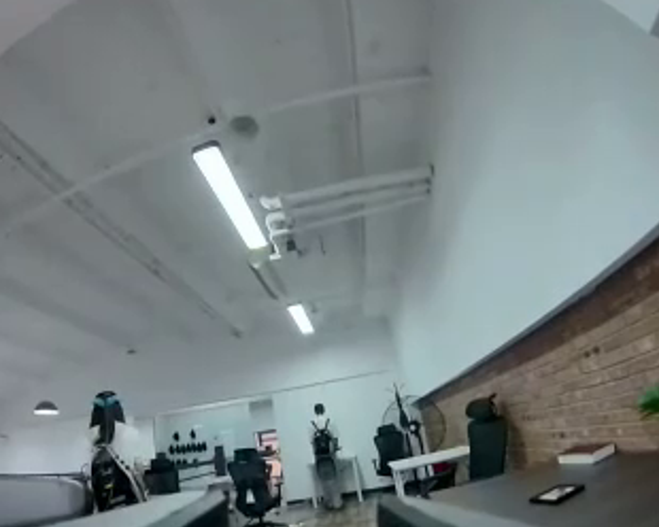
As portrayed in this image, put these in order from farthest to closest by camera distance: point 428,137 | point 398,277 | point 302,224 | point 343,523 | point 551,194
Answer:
point 398,277 > point 343,523 > point 302,224 > point 428,137 > point 551,194

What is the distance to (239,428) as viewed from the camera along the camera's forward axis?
178.15 inches

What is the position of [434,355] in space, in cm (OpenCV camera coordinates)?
(117.7, 98.3, 338.2)

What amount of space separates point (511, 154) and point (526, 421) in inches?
64.16

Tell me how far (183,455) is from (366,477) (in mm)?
2993

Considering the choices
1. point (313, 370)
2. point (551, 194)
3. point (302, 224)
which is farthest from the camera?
point (313, 370)

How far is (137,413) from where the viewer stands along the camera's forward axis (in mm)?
4498

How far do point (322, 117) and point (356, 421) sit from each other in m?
4.356

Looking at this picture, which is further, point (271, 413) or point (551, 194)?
point (271, 413)

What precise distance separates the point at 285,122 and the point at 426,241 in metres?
1.590

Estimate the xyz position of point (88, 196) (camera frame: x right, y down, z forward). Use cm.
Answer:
(-220.9, -73.1, 262.1)

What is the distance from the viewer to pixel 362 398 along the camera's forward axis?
499.0 cm

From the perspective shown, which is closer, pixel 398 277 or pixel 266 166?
pixel 266 166

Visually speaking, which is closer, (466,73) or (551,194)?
(551,194)

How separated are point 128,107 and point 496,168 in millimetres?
2429

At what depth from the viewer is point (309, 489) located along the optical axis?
4181 millimetres

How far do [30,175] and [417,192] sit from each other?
128.08 inches

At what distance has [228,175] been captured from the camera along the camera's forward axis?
7.242 feet

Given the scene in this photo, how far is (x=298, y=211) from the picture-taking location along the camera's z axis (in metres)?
2.597

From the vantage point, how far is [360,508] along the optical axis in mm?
3765

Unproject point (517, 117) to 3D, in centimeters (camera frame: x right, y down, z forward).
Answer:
(82.0, -67.0, 133.6)

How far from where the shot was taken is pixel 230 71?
2029mm

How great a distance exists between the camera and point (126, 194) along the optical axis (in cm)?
275.3
